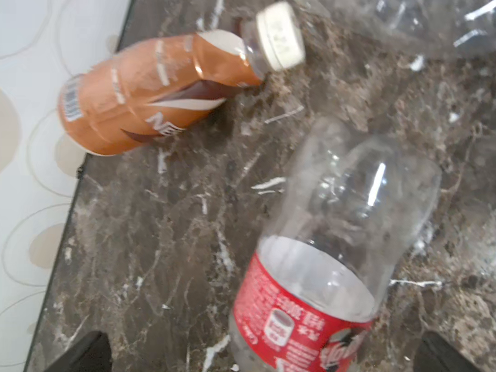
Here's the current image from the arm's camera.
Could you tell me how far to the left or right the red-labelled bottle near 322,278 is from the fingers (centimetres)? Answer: 2.5 cm right
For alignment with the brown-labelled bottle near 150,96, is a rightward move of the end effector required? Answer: nope
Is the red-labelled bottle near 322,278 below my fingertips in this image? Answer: nope
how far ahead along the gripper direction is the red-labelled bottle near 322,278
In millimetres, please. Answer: ~32 mm
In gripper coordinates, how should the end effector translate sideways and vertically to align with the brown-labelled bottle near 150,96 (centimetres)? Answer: 6.5 cm left, 4.3 cm up
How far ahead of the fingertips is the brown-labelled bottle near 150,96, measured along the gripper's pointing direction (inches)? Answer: ~4.8 in
